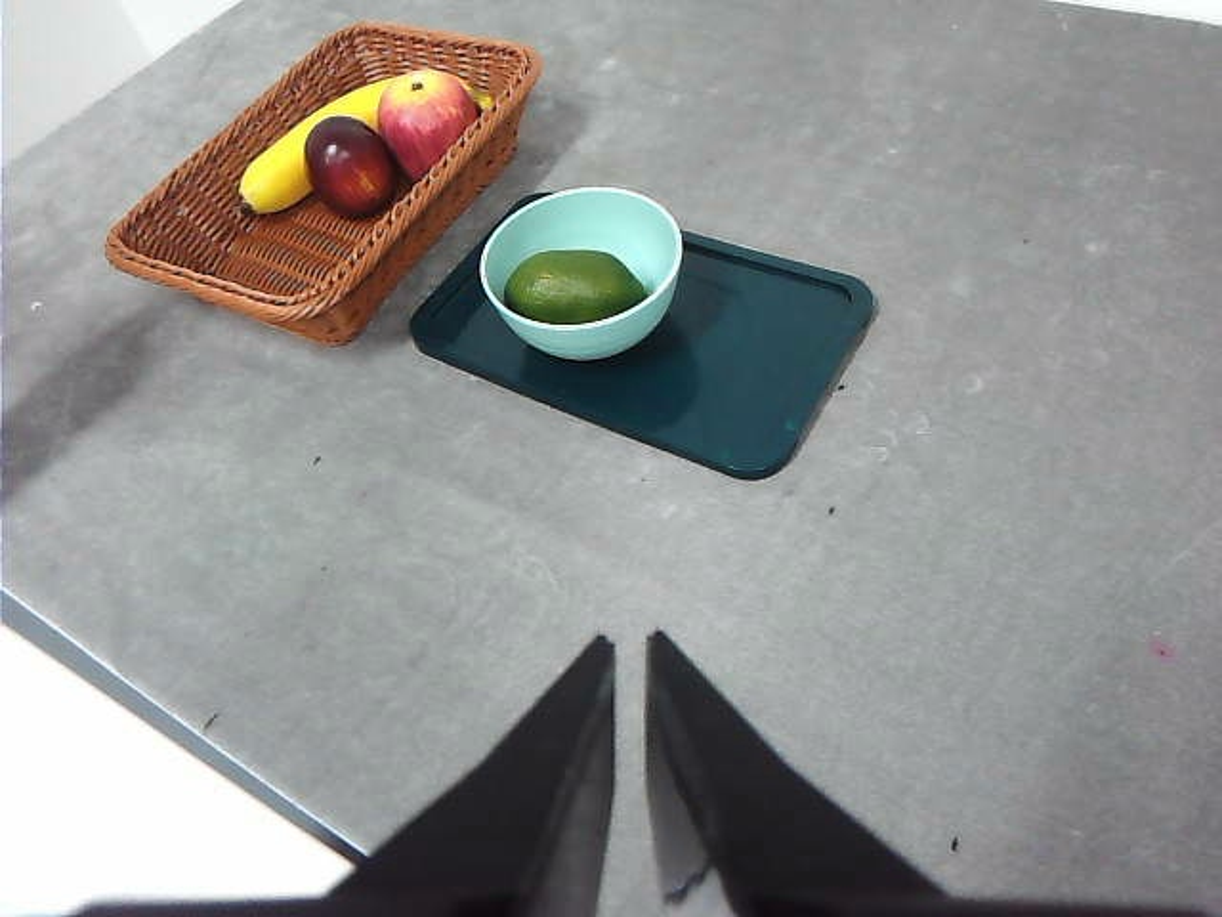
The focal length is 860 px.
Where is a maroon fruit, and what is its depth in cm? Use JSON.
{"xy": [350, 163], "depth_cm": 58.7}
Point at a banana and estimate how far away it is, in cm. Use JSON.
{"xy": [273, 182], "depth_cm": 60.6}
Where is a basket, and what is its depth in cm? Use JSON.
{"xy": [329, 291], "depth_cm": 50.8}
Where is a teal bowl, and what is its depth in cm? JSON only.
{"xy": [613, 220], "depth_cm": 53.6}
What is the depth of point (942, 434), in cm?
47.2
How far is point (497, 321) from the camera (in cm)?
56.2
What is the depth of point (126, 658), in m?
0.452
